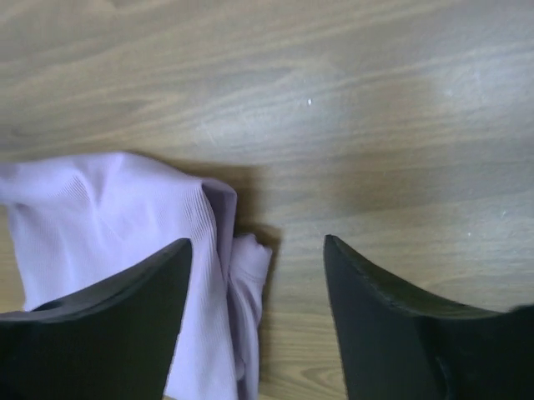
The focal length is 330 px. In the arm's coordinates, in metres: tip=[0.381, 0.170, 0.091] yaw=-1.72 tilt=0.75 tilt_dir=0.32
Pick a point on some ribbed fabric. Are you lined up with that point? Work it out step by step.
Ribbed fabric: pixel (92, 214)
Where the gripper would land if it went straight down: (298, 213)
Gap right in the image ≈ -0.162 m
Gap up in the image ≈ -0.012 m
Image right, in the arm's axes = (cos(yaw), sin(yaw)) = (cos(-1.72), sin(-1.72)) = (-0.149, -0.989)
Image up, in the arm's axes = (-sin(yaw), cos(yaw)) = (0.989, -0.149)
Move = gap right * image right + gap up * image up = -0.162 * (-0.149, -0.989) + (-0.012) * (0.989, -0.149) = (0.012, 0.162) m
Goal = tip + move = (0.381, 0.170) + (0.012, 0.162) = (0.393, 0.332) m
Distance to move = sqrt(0.012^2 + 0.162^2) = 0.162 m
Lined up (within 0.02 m)? 0.162 >= 0.02, so no
